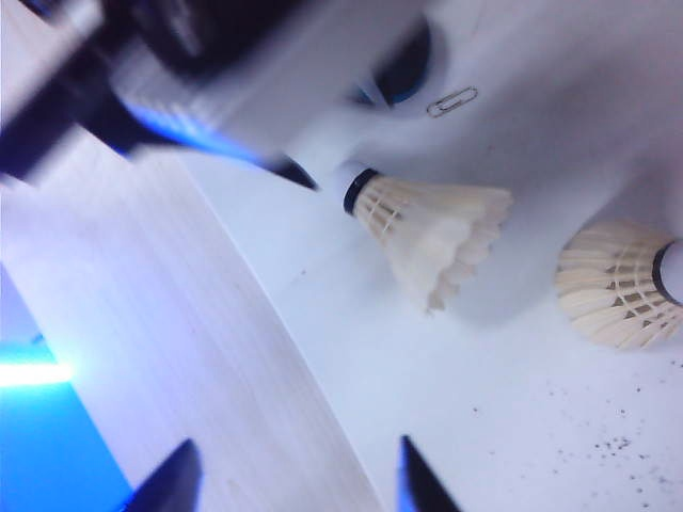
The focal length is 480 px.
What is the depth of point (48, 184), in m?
0.35
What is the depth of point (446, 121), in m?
0.27
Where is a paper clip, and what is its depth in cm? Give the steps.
Location: (453, 101)
Opposite edges: (427, 114), (477, 89)
Size in the image = √((477 - 427)² + (114 - 89)²) = 56 px
True size ≈ 3.0 cm
Distance = focal length × true size / size in the image = 480 × 3.0 / 56 = 25.7 cm
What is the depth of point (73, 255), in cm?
33.8
